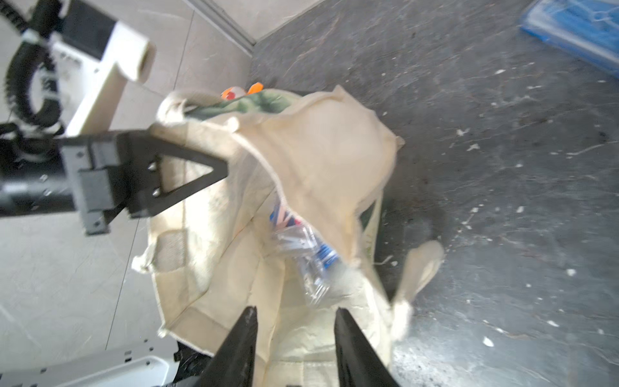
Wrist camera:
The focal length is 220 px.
Where along the depth axis is the point at column 223, row 52, counting from the camera? -> 0.703 m from the camera.
Which one is closer to the lens, the point at column 482, row 335 or the point at column 448, row 38, in this image? -> I'd say the point at column 482, row 335.
Please tell me the depth of the point at column 474, row 325 as seen from the camera. -> Somewhere near 0.238 m.
Tell me the distance between the camera and the point at column 457, row 301. -> Roughly 0.252 m from the viewpoint.
